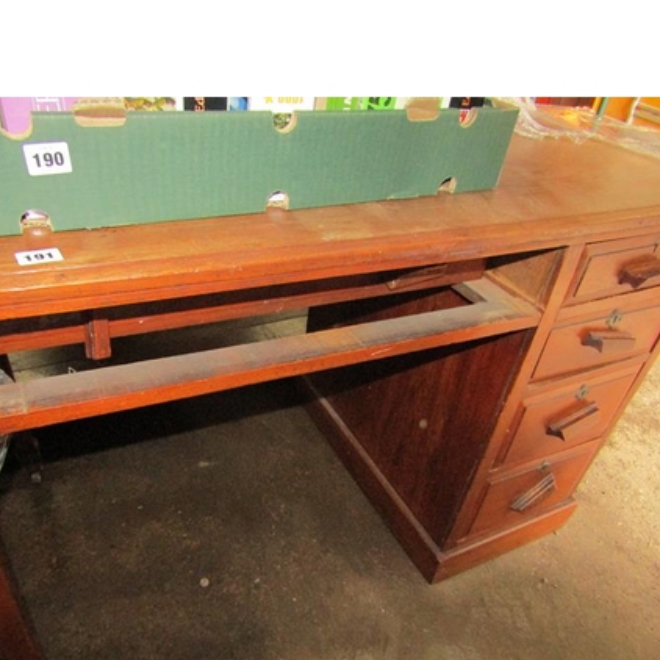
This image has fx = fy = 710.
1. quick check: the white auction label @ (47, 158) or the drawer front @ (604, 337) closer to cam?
The white auction label.
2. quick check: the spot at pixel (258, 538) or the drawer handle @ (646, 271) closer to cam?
The drawer handle @ (646, 271).
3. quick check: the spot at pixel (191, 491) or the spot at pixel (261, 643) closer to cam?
The spot at pixel (261, 643).
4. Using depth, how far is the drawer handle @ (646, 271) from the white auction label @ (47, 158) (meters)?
~0.94m.
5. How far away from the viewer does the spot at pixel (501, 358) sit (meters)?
~1.28m.
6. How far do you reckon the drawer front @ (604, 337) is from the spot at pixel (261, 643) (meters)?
~0.88m.
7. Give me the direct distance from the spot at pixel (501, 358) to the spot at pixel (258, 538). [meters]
~0.71m.
